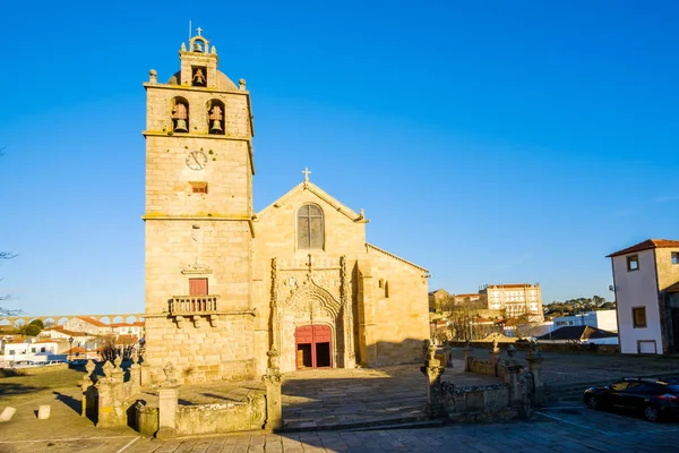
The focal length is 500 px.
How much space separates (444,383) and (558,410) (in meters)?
4.63

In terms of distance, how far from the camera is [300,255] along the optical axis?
99.7 ft

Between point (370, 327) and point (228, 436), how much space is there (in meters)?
16.6

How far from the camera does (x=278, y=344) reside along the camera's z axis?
94.8ft

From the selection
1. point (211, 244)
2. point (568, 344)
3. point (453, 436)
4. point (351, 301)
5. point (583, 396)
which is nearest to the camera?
point (453, 436)

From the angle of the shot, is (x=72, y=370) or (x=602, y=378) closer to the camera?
(x=602, y=378)

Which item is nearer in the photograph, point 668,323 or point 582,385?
point 582,385

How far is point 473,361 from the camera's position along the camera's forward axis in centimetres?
2605

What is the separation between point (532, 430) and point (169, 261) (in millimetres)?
18236

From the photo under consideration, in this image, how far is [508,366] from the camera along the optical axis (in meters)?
16.1

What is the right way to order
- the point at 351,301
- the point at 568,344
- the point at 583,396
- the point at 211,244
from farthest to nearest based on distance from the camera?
the point at 568,344, the point at 351,301, the point at 211,244, the point at 583,396

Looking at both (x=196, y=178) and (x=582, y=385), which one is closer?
(x=582, y=385)

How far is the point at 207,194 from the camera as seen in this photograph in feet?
85.5

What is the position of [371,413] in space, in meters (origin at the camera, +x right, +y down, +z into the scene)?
(1.03, 5.98, 15.84)

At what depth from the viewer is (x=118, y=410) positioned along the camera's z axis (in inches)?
632

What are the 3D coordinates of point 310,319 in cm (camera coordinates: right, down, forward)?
(-174, 564, 3000)

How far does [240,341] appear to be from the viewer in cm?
2495

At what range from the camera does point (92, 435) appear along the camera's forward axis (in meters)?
14.9

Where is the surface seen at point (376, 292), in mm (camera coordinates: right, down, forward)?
(2295, 4131, 30969)

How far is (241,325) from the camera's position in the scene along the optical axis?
25.1 metres

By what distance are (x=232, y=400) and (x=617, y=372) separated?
1796 cm

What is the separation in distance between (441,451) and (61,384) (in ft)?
89.3

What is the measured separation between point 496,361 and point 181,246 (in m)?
16.5
